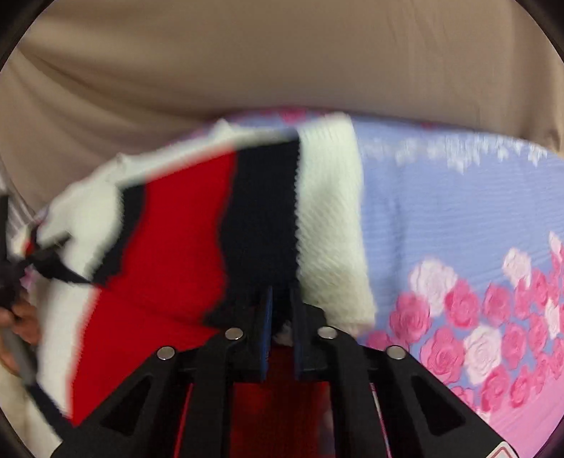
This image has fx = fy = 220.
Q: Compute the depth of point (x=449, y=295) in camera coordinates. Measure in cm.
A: 10.2 cm
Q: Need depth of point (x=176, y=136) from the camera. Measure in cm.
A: 35.1 cm
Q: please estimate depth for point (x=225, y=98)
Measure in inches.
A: 9.9 in
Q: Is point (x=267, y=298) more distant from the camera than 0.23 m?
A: No
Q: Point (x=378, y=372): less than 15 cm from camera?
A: Yes
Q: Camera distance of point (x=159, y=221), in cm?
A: 18.0 cm
